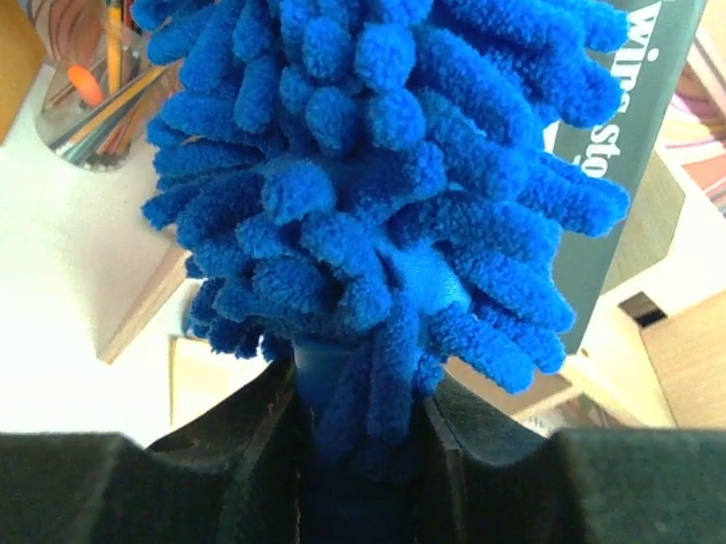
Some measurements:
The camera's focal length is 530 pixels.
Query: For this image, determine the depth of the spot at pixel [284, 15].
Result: 8.1 cm or so.
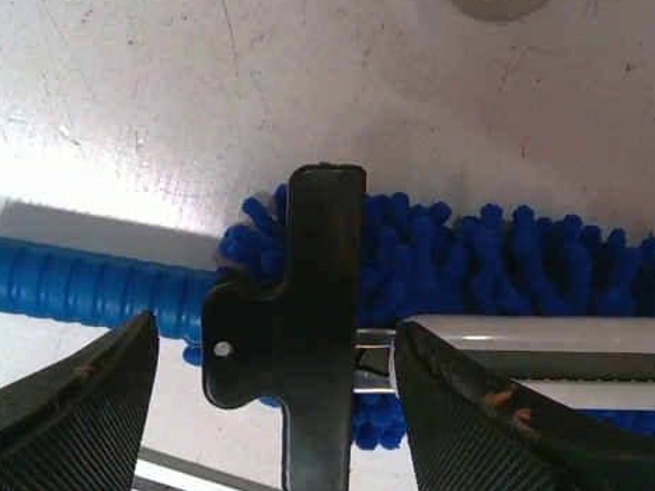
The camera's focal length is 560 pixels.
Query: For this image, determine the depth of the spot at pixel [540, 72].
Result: 17.6 cm or so.
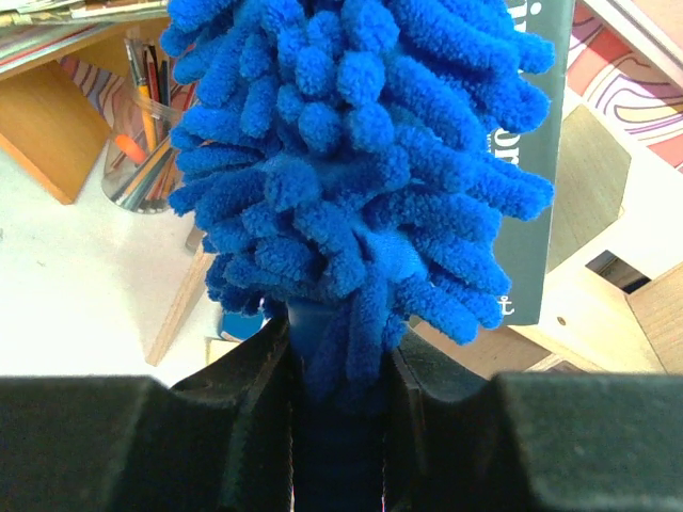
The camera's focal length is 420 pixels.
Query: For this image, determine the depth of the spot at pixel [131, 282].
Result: 43.2 cm or so.
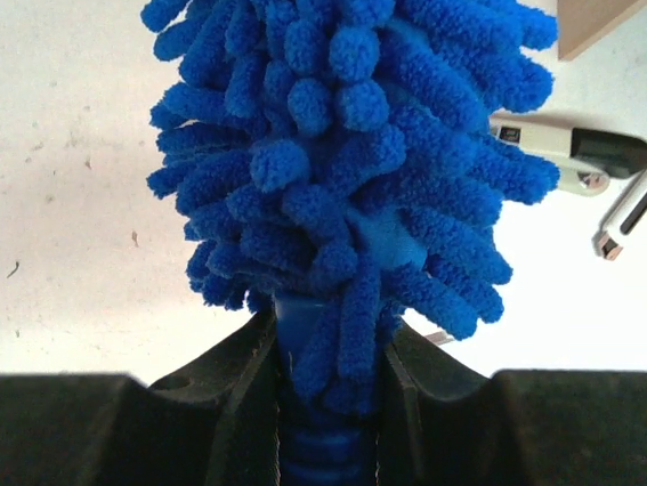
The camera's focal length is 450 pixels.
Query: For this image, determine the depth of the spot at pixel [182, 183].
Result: 10.1 cm or so.
